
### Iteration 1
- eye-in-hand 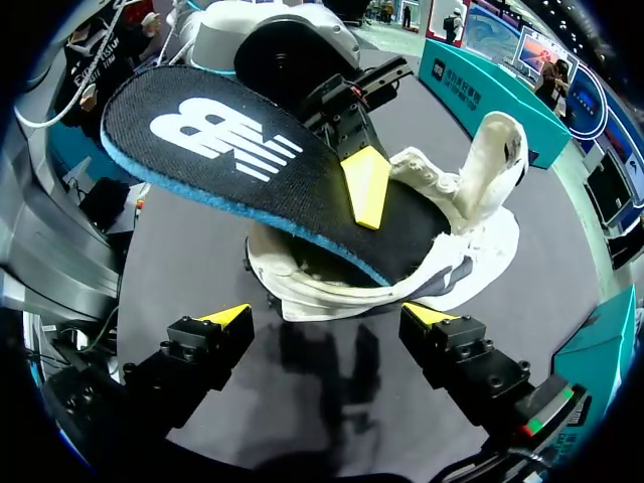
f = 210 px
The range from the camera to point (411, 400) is 145mm.

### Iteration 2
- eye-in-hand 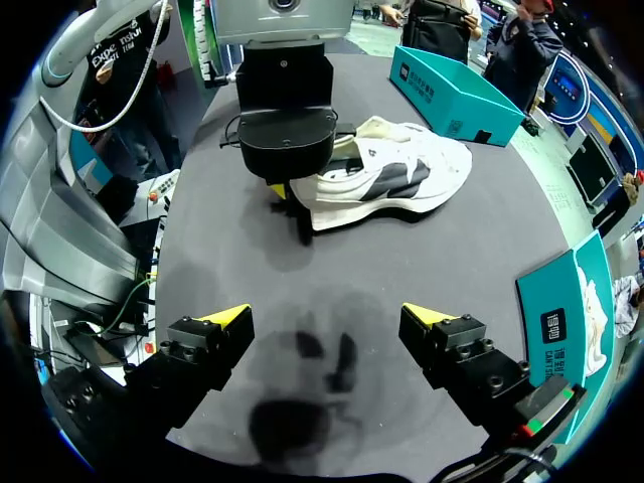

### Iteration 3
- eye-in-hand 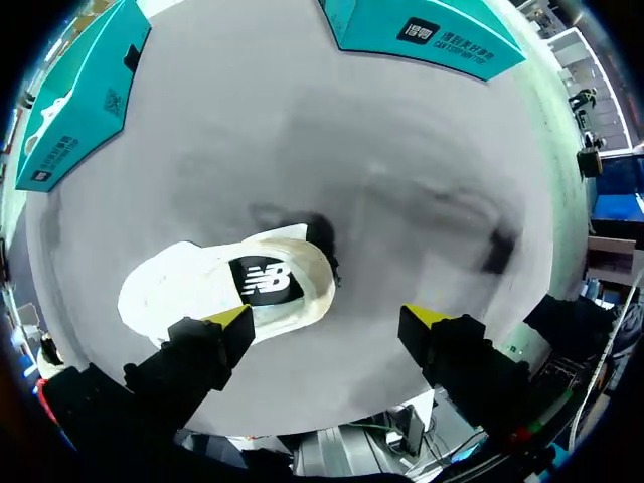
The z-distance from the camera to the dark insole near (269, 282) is 205mm.

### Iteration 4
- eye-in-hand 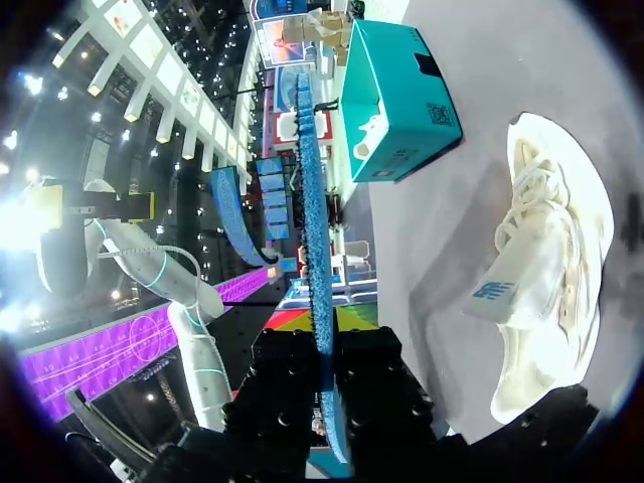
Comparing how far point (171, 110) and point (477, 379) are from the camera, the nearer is point (477, 379).
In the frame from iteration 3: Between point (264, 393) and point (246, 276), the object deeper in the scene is point (264, 393).
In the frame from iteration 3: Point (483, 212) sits 296mm from the camera.
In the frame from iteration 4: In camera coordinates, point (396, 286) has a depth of 690mm.
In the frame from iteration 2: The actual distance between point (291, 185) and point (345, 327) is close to 189mm.
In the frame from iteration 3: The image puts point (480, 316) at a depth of 309mm.
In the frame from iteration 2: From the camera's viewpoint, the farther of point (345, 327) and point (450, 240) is point (450, 240).
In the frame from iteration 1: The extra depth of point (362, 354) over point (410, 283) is 55mm.
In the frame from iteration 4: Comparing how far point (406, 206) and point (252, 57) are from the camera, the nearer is point (406, 206).
